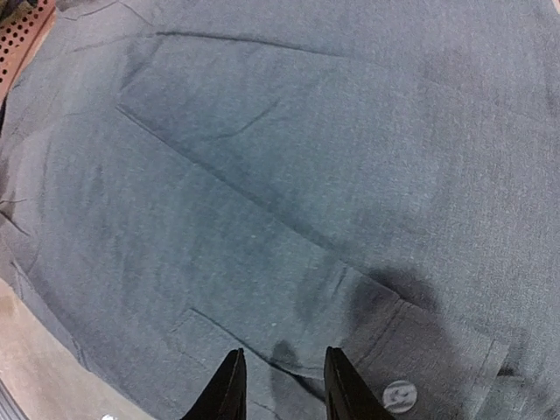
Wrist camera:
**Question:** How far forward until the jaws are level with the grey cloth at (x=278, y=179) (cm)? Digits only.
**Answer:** 8.5

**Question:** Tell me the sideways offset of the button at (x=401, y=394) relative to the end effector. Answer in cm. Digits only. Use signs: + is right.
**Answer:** +5.5

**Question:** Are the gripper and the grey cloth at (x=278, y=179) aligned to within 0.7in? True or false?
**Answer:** False

